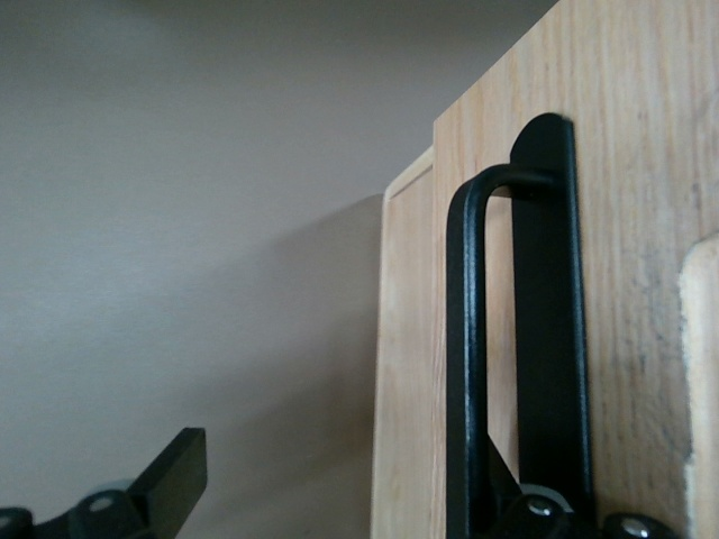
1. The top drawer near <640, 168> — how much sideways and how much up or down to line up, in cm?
Right 8.5 centimetres and up 8.8 centimetres.
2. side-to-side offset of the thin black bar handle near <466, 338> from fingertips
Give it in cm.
Right 4.0 centimetres.
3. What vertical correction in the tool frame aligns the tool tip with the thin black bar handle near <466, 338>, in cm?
Up 4.3 centimetres.
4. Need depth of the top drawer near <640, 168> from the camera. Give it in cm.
11.4 centimetres.
